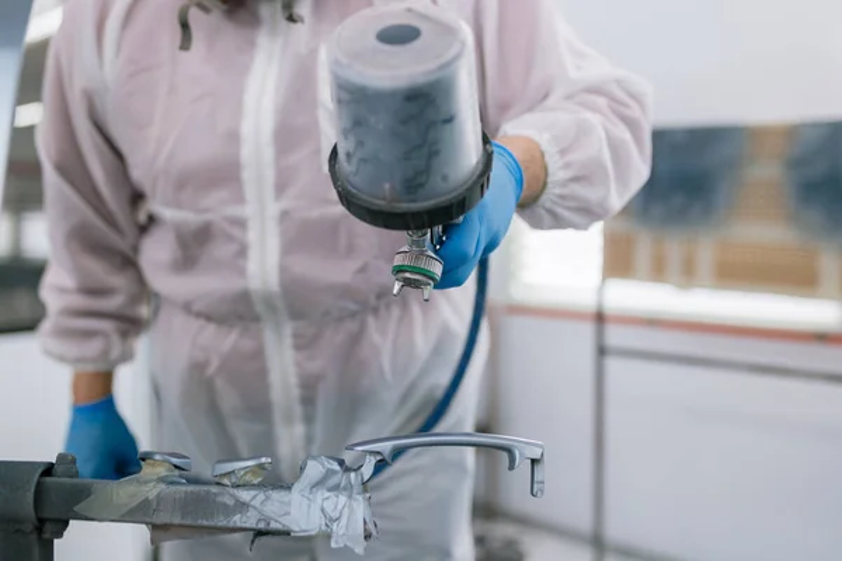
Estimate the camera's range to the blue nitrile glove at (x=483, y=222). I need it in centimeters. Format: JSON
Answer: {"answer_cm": 110.1}
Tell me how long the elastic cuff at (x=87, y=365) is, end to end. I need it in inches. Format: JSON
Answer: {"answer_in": 4.2}
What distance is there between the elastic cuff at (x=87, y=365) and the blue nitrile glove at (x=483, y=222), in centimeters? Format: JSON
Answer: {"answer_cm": 61.2}
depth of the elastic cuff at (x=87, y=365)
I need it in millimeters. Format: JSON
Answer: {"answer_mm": 1458}
